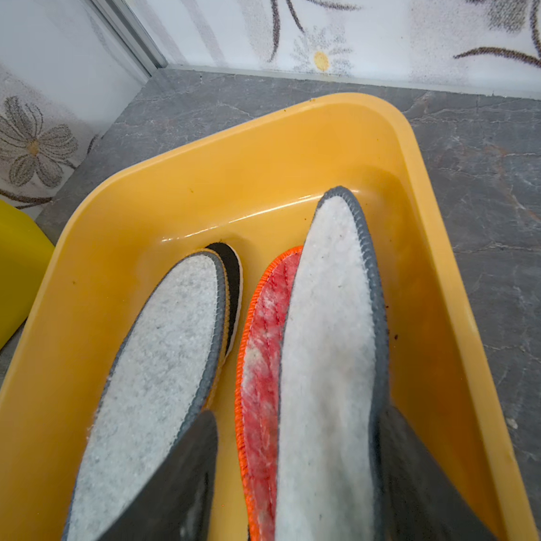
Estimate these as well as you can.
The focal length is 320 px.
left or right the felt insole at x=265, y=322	left
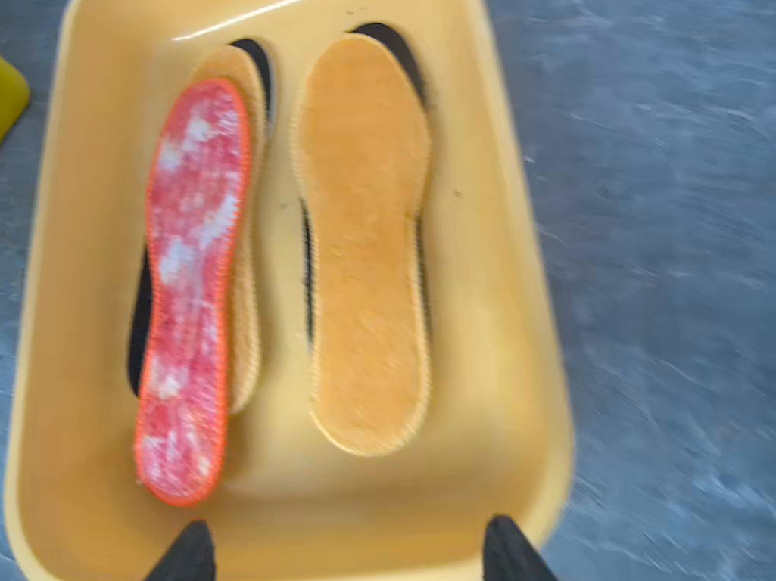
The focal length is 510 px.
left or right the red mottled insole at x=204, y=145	left
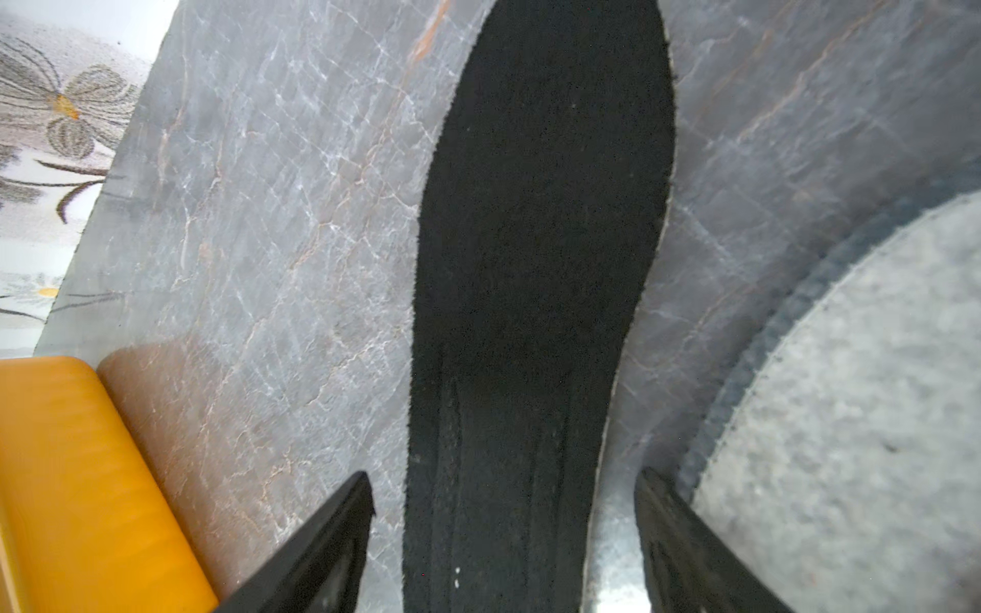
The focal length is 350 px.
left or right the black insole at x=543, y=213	right
